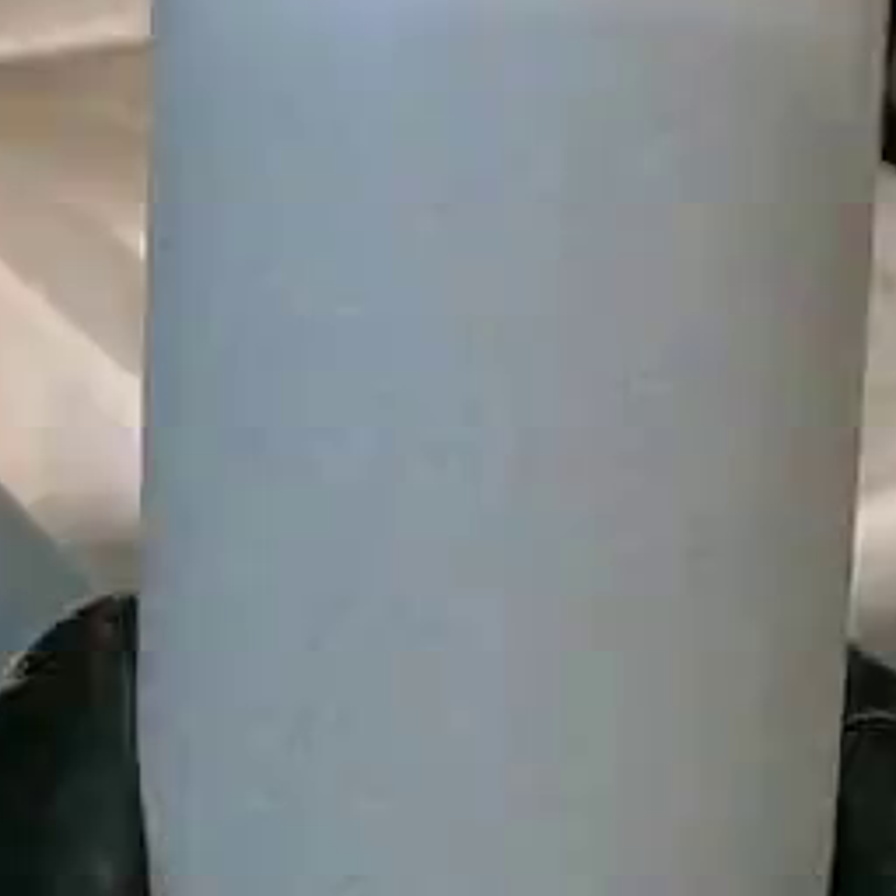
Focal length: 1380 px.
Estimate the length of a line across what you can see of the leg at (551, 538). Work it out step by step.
Physical size ≈ 4.1 cm
Edge pixels: (146, 529), (853, 545)
Apparent size = √((853 - 146)² + (545 - 529)²) = 707 px
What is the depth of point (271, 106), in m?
0.072
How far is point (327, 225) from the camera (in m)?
0.071
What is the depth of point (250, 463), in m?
0.074
